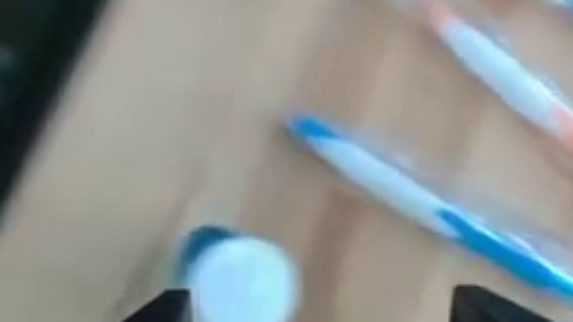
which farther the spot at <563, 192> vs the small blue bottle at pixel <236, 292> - the spot at <563, 192>
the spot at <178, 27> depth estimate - 25.6cm
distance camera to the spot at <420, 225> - 25.6cm
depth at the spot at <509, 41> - 28.2cm
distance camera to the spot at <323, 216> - 25.0cm
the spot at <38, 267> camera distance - 22.7cm
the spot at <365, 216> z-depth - 25.3cm
